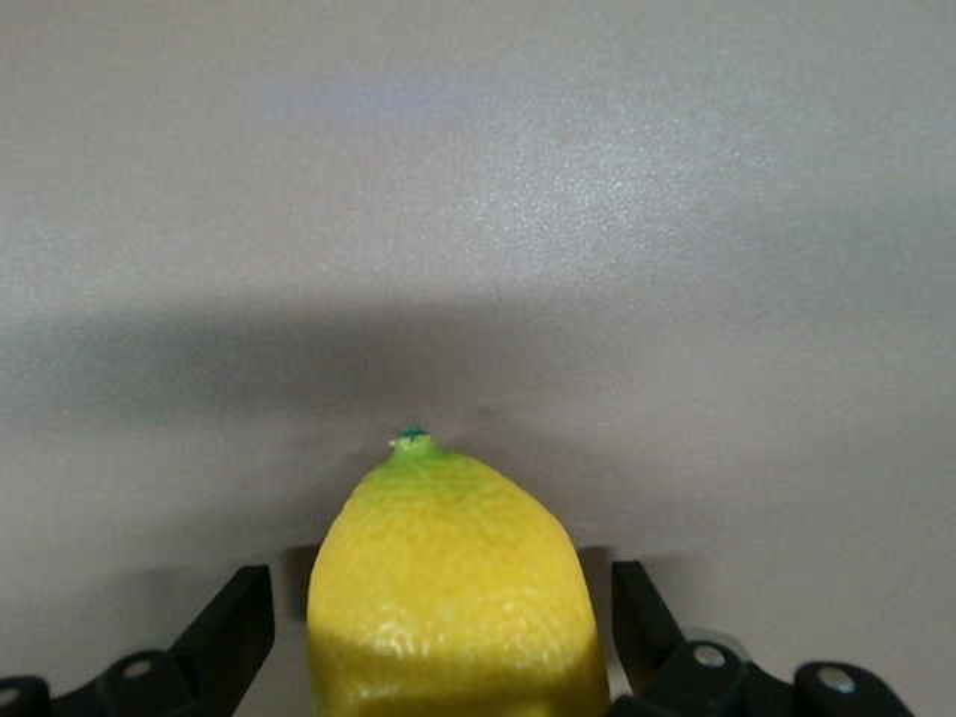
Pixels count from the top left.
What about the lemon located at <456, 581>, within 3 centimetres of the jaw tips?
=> No
